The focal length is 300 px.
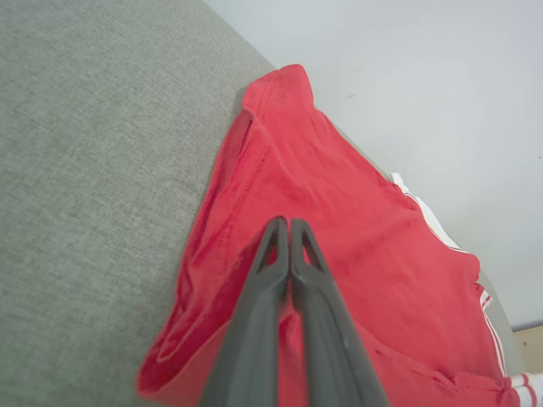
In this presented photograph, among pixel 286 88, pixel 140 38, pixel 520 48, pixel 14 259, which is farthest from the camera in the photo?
pixel 520 48

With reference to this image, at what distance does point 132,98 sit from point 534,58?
62.6cm

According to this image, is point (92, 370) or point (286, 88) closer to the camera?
point (92, 370)

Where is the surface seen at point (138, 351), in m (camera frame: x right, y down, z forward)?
(-0.049, 0.055, 0.105)

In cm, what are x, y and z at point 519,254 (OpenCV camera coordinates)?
(72.0, 14.8, 80.7)

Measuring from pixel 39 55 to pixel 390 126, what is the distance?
55.9 cm

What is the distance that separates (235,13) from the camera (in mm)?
459

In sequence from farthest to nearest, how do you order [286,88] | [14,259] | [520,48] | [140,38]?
[520,48] → [286,88] → [140,38] → [14,259]

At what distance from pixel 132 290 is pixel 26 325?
34mm

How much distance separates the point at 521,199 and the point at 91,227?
0.867 meters

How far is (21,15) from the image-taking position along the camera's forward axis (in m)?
0.137

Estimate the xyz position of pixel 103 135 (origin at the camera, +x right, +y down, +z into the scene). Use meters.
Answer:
(-0.076, -0.031, 0.135)

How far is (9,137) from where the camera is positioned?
4.31 inches

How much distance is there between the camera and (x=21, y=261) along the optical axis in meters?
0.095

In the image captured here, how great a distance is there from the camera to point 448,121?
55.5cm

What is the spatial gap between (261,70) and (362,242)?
0.194 m

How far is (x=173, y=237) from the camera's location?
0.439 ft

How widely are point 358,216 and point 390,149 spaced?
16.90 inches

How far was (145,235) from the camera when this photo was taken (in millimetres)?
126

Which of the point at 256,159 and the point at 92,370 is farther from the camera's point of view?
the point at 256,159

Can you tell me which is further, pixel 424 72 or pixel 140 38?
pixel 424 72

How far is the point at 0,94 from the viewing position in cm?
11.5

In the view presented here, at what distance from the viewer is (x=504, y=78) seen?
49.4cm
